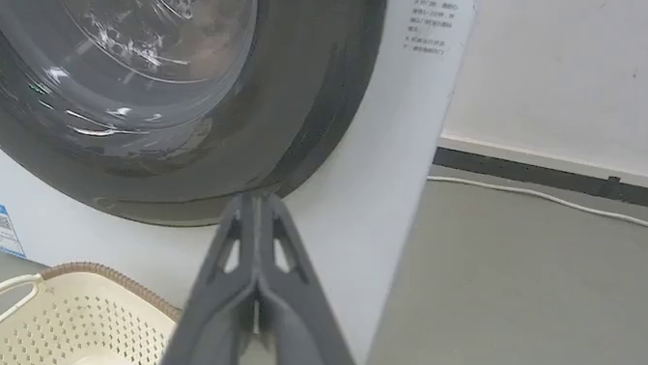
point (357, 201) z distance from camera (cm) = 46.5
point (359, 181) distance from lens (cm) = 45.0
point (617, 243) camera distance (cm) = 92.1
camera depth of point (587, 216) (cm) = 97.4
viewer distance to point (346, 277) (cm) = 53.1
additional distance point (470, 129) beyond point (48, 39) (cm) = 52.5
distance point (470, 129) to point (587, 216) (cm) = 26.8
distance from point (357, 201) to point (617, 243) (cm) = 67.2
